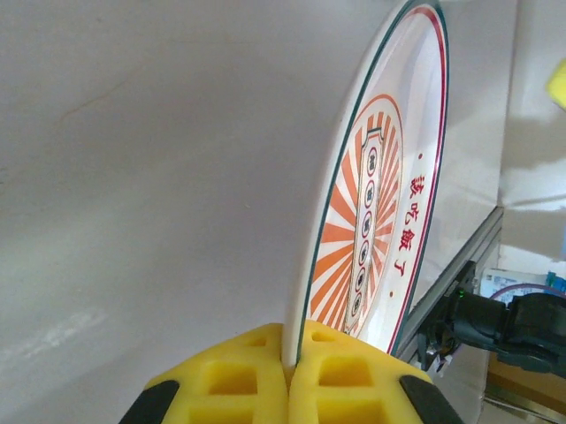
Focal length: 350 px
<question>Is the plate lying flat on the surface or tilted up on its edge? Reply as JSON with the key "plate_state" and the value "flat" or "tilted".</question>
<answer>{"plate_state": "tilted"}</answer>
<question>the depth at the sunburst plate at 380,203? [cm]</question>
<answer>14.8 centimeters.</answer>
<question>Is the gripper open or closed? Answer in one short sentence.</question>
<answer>The gripper is closed on the edge of a plate.</answer>
<question>I need the actual distance from point 75,82 to the sunburst plate at 380,203, not the on-screen one. [cm]</question>
<answer>12.1 centimeters.</answer>
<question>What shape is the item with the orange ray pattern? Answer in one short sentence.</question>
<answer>It is round.</answer>
